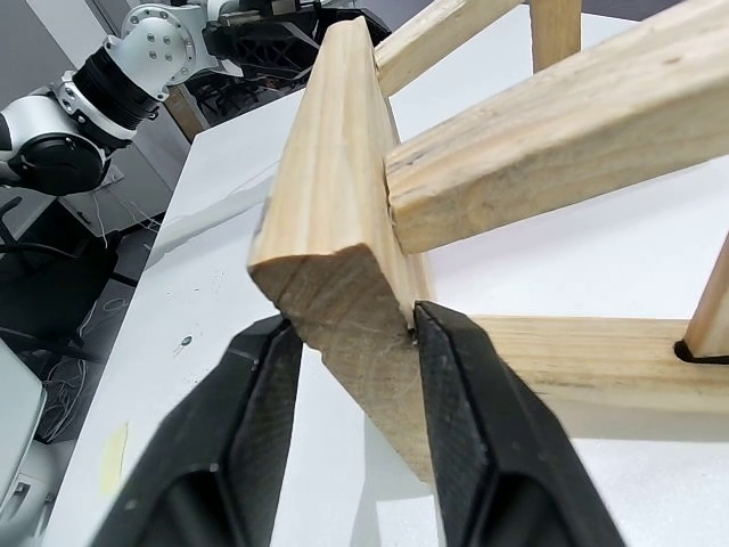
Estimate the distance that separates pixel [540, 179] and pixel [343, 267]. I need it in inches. roughly 2.1in
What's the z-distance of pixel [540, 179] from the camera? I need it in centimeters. roughly 8.3cm
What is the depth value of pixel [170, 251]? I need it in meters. roughly 0.420m
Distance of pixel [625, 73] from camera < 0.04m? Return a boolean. false
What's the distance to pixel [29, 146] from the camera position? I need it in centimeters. roughly 30.0cm
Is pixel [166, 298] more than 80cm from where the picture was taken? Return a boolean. false
